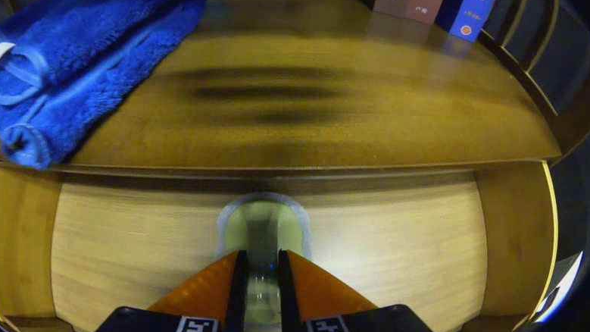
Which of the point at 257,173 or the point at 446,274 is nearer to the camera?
the point at 257,173

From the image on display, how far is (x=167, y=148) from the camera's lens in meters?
0.097

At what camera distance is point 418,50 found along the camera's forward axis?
15.2cm

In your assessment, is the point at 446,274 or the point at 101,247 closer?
the point at 101,247

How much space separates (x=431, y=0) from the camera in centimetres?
16.2

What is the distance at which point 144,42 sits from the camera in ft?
0.363

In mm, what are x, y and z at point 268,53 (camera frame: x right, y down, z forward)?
(-14, -77, 133)

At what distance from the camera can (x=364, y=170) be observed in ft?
0.331

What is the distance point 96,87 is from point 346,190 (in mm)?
211

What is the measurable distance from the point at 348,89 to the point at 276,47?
0.057m

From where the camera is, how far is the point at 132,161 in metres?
0.092

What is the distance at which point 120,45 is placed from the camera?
0.099 meters

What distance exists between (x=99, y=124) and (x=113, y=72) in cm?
3.4

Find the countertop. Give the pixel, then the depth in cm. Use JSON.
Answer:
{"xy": [304, 101], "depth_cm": 11.5}

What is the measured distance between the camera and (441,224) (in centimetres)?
21.5

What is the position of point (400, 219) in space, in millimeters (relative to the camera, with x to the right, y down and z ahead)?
(101, 58, 216)

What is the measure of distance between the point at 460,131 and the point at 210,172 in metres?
0.131

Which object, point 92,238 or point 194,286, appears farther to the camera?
point 92,238
